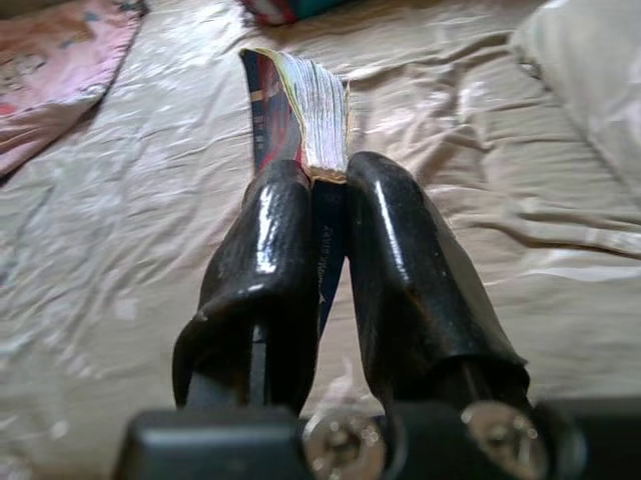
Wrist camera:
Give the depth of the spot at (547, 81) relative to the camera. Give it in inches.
22.2 inches
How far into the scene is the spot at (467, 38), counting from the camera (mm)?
695 millimetres
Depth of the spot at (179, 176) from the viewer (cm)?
66.3 centimetres
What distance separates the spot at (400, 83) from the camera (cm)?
67.2 centimetres
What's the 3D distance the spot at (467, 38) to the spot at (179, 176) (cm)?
55.3 centimetres
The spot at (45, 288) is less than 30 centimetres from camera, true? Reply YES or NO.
NO
